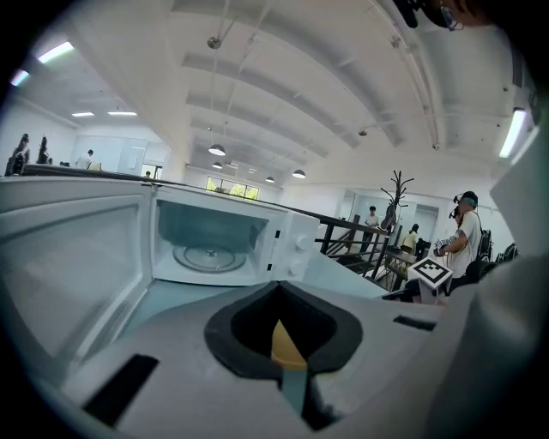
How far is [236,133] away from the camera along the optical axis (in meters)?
4.353

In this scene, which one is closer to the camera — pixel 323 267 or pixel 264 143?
pixel 323 267

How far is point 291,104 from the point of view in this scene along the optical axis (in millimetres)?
2691

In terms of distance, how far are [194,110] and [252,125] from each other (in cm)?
205.4

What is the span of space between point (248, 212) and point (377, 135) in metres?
4.654

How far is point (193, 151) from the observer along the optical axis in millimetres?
4984

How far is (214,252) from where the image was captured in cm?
43.7

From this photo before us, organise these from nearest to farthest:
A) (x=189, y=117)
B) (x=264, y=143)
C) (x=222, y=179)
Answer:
1. (x=189, y=117)
2. (x=264, y=143)
3. (x=222, y=179)

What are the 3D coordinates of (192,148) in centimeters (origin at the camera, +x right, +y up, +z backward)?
(-383.7, 320.4, -491.8)

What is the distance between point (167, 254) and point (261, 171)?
625.7cm

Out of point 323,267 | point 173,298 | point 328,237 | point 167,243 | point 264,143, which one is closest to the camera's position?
point 173,298

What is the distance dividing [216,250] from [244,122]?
4.788 metres

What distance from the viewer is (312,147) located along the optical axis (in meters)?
4.642

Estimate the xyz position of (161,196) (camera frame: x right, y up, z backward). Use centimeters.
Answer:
(-25.4, 4.8, -23.0)

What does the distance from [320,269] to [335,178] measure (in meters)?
4.955

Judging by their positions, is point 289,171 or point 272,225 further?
point 289,171

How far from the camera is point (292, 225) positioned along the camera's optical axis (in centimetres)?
33.2

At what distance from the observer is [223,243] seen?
53.9 cm

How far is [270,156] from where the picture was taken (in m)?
5.837

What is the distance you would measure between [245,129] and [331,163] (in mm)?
3593

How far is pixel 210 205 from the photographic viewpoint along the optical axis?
27.8cm

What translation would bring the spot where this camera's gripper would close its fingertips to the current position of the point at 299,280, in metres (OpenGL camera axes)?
(0.067, -0.145, -0.273)

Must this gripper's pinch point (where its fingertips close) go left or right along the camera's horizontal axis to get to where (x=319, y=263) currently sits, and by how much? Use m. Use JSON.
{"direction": "right", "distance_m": 0.246}

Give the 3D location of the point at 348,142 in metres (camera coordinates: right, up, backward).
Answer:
(2.481, 2.597, -3.727)

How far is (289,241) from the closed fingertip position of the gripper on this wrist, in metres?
0.231

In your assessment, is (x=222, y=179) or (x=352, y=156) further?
(x=222, y=179)

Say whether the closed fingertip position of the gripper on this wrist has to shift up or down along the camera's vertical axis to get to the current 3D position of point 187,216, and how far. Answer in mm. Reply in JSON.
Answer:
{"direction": "up", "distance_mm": 61}
